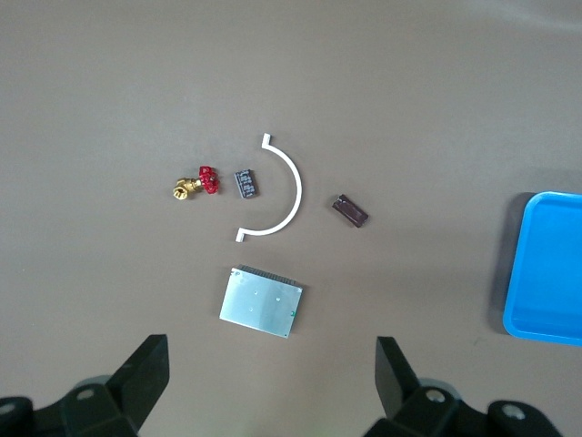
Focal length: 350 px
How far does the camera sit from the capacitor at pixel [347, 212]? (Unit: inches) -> 24.4
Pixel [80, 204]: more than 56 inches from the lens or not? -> no
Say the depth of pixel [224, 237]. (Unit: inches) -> 25.9
